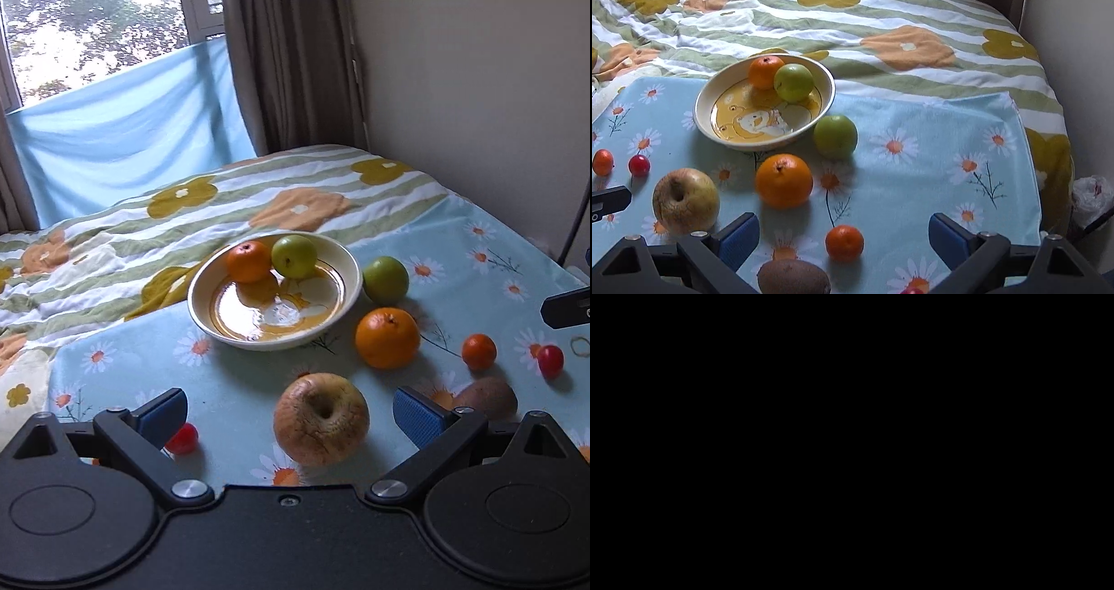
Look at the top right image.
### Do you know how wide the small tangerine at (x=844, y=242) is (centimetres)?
3.6 cm

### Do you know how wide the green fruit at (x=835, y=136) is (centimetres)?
5.2 cm

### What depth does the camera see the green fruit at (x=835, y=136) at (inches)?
13.5 in

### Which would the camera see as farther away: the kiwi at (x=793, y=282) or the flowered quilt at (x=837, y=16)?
the flowered quilt

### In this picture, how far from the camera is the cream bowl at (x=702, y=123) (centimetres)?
37.7 cm

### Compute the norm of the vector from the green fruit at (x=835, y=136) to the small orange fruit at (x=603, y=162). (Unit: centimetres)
33.3 cm

